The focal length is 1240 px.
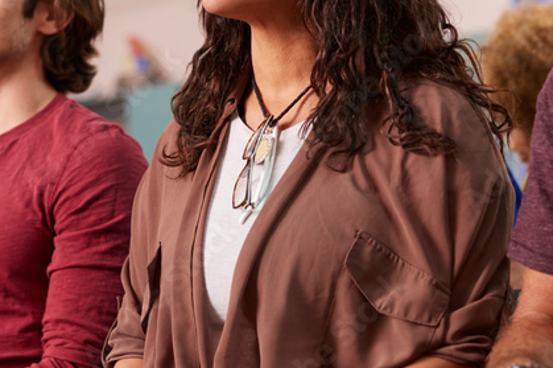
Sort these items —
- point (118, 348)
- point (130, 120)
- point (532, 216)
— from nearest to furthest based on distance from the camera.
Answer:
point (532, 216) < point (118, 348) < point (130, 120)

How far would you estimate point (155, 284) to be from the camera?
192cm

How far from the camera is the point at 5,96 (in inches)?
92.7

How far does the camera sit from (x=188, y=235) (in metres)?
1.83

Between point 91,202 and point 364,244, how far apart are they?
637mm

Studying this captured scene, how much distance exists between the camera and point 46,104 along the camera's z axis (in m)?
2.36

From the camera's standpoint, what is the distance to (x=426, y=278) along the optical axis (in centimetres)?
168

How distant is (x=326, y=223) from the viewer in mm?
1710

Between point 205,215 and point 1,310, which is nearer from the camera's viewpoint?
point 205,215

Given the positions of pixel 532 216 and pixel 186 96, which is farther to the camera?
pixel 186 96

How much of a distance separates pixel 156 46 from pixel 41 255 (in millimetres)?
8384

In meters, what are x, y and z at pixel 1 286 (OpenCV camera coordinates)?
(-0.48, 0.18, 2.16)

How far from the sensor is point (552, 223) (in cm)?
160

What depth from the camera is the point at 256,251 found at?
5.62 ft

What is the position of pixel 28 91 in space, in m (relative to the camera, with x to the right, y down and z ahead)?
(-0.48, -0.18, 2.36)

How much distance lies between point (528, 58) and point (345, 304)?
3.51 ft

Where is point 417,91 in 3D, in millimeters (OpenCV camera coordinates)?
(205, -135, 1802)

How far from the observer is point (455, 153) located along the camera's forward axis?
173cm

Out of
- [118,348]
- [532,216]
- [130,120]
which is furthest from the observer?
[130,120]

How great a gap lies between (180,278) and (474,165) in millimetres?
453

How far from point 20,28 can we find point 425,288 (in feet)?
3.50

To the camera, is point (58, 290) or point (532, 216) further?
point (58, 290)

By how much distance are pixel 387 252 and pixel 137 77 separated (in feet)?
20.5
